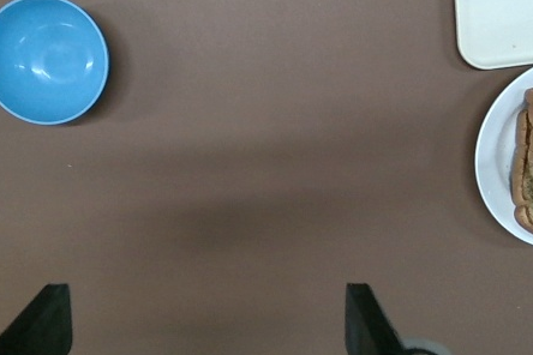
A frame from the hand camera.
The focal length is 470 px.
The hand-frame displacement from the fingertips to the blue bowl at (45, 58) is 207 millimeters left, 98 millimeters up and 364 millimeters forward.
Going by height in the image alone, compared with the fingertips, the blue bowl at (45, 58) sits higher.
